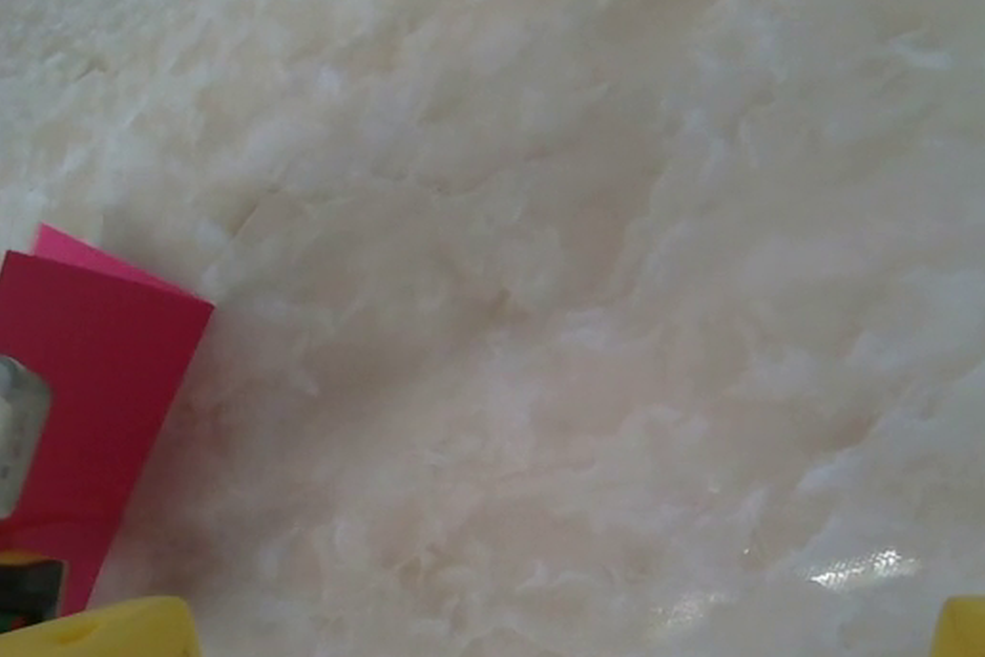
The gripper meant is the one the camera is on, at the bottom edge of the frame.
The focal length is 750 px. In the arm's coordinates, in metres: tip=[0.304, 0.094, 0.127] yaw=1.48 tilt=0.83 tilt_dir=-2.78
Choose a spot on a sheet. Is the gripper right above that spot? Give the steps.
Sheet: at (96, 390)
Spot straight below the gripper: (757, 596)
Gap right in the picture: about -0.228 m
Gap up in the picture: about 0.071 m
Picture right, in the arm's axes = (cos(yaw), sin(yaw)) = (cos(1.48), sin(1.48)) = (0.091, 0.996)
Picture up, in the arm's axes = (-sin(yaw), cos(yaw)) = (-0.996, 0.091)
Move = gap right * picture right + gap up * picture up = -0.228 * (0.091, 0.996) + 0.071 * (-0.996, 0.091) = (-0.091, -0.221) m
Goal = tip + move = (0.304, 0.094) + (-0.091, -0.221) = (0.213, -0.127) m
Length of the move = sqrt((-0.091)^2 + (-0.221)^2) = 0.239 m
Lined up (within 0.02 m)? 0.239 >= 0.02, so no
